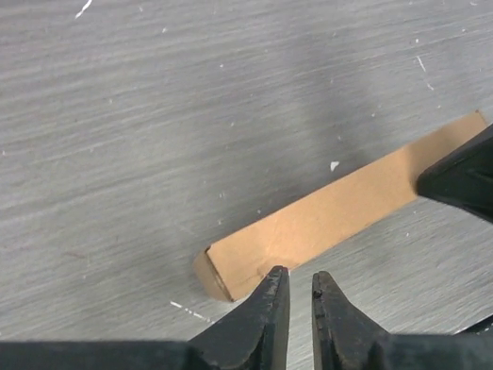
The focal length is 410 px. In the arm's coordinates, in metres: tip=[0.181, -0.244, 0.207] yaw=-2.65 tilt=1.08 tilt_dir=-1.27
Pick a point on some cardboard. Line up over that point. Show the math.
Cardboard: pixel (301, 230)
Where the gripper would land: (223, 290)
Gap right in the image ≈ 0.021 m
Gap up in the image ≈ 0.028 m
Image right, in the arm's axes = (cos(yaw), sin(yaw)) = (cos(-2.65), sin(-2.65)) = (-0.882, -0.472)
Image up, in the arm's axes = (-sin(yaw), cos(yaw)) = (0.472, -0.882)
Move = gap right × image right + gap up × image up = 0.021 × (-0.882, -0.472) + 0.028 × (0.472, -0.882) = (-0.005, -0.035) m
Goal = tip + move = (0.181, -0.244) + (-0.005, -0.035) = (0.176, -0.279) m
Distance to move = √((-0.005)² + (-0.035)²) = 0.035 m
Lined up before the move (within 0.02 m)? 0.035 ≥ 0.02, so no
